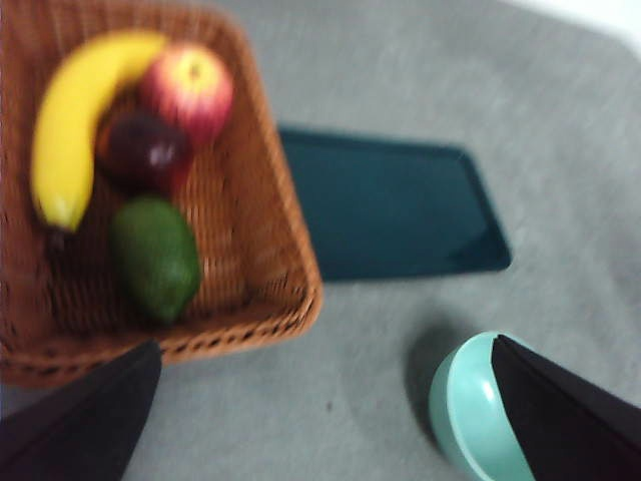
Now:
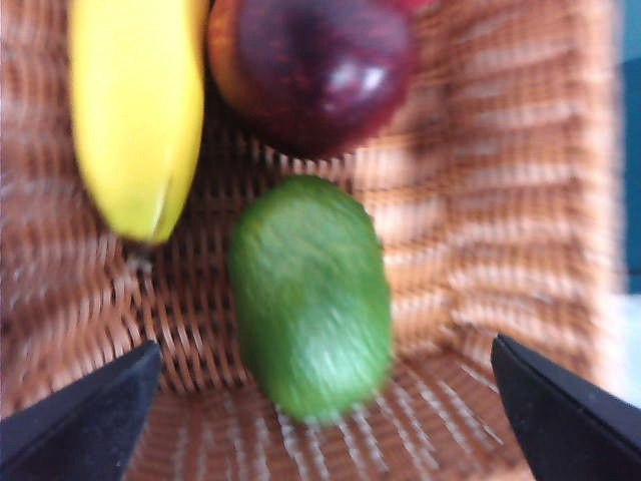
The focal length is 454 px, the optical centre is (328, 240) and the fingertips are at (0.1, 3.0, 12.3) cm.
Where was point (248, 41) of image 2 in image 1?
[114, 139]
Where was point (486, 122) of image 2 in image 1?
[241, 187]
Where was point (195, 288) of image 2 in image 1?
[87, 275]
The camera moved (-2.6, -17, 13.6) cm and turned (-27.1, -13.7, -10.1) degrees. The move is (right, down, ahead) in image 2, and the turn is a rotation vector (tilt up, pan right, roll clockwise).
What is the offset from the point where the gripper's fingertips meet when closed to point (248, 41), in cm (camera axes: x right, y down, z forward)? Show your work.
In image 1: (114, 139)
Lens distortion: small
Without the rotation = (114, 139) rotated by (27.1, 13.7, 10.1) degrees = (243, -150)
Parallax in y = -150 − 41 = -191 px
Pixels from centre = -150 − 240 = -390 px
Depth = (focal length × move down − pixels from centre × move ahead) ÷ parallax = (454 × (-17) − (-390) × 13.6) ÷ (-191) = (-7718 − (-5304)) ÷ (-191) = -2414 ÷ (-191) = 12.6 cm
Right of the camera = (x − centre x) × depth ÷ focal length = (248 − 328) × 12.6 ÷ 454 = -2.2 cm
Down from the camera = (y − centre y) × depth ÷ focal length = (41 − 240) × 12.6 ÷ 454 = -5.5 cm
From the fingertips = (right, down, depth) − fingertips = (-2.2, -5.5, 12.6) − (0.1, 3.0, 12.3) = (-2.3, -8.5, 0.3) cm
Between the fingers? no
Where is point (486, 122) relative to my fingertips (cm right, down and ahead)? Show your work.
In image 1: (241, 187)
Lens distortion: small
Without the rotation = (241, 187) rotated by (27.1, 13.7, 10.1) degrees = (380, -68)
Parallax in y = -68 − 122 = -190 px
Pixels from centre = -68 − 240 = -308 px
Depth = (focal length × move down − pixels from centre × move ahead) ÷ parallax = (454 × (-17) − (-308) × 13.6) ÷ (-190) = (-7718 − (-4188.8)) ÷ (-190) = -3529.2 ÷ (-190) = 18.6 cm
Right of the camera = (x − centre x) × depth ÷ focal length = (486 − 328) × 18.6 ÷ 454 = 6.5 cm
Down from the camera = (y − centre y) × depth ÷ focal length = (122 − 240) × 18.6 ÷ 454 = -4.8 cm
From the fingertips = (right, down, depth) − fingertips = (6.5, -4.8, 18.6) − (0.1, 3.0, 12.3) = (6.4, -7.8, 6.3) cm
Between the fingers? no
